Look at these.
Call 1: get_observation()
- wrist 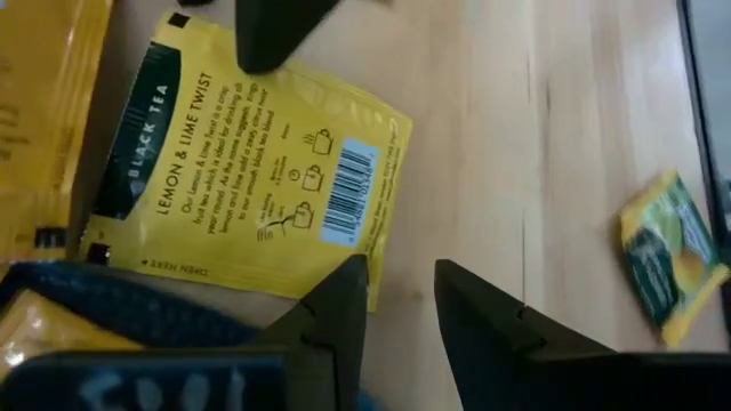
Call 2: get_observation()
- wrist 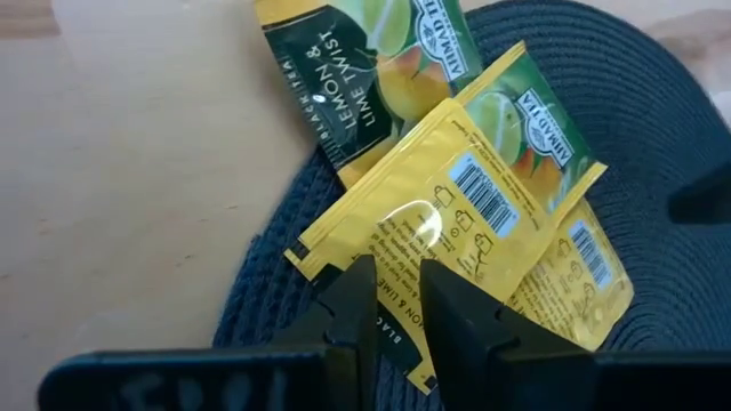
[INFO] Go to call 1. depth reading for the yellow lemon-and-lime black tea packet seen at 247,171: 3.7 inches.
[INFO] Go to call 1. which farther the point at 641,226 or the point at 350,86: The point at 641,226.
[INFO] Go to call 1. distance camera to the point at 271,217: 3.8 inches.
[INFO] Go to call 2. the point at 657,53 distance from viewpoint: 8.5 inches.
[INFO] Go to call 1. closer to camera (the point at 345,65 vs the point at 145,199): The point at 145,199.
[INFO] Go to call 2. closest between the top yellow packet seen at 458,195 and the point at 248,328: The point at 248,328.
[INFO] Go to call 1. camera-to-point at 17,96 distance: 2.9 inches.
